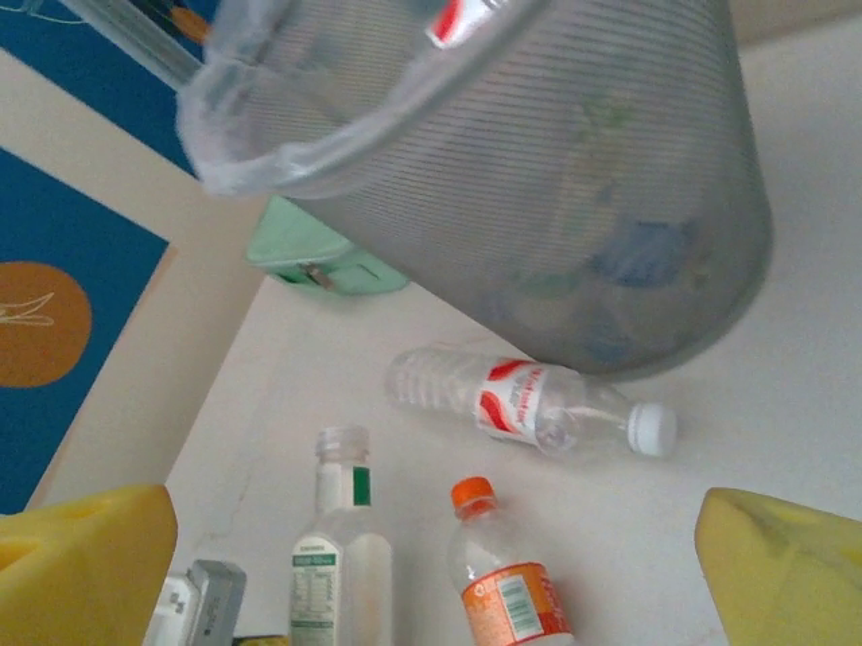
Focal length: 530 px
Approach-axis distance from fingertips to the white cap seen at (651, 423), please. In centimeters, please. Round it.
18 cm along the approach axis.
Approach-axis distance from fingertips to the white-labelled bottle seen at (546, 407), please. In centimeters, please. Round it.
21 cm along the approach axis.
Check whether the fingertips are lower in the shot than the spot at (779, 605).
No.
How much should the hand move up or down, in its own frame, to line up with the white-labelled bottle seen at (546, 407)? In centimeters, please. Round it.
Move the gripper 13 cm down.
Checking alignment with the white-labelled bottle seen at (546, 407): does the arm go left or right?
Looks like right.
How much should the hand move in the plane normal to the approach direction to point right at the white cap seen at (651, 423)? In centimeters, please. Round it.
Move 13 cm right and 12 cm down.
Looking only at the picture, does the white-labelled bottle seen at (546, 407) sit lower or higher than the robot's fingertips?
The white-labelled bottle seen at (546, 407) is higher in the picture.
